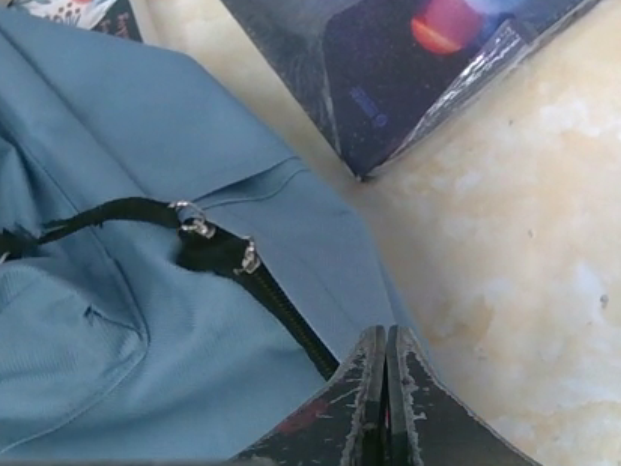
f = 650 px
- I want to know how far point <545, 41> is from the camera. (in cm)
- About 29 cm.
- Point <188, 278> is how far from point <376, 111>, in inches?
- About 5 in.
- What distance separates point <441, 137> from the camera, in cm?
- About 31 cm.
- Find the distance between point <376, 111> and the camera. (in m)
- About 0.30 m.
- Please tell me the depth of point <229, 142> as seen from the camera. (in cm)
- About 26 cm.
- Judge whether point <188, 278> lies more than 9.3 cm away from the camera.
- Yes.
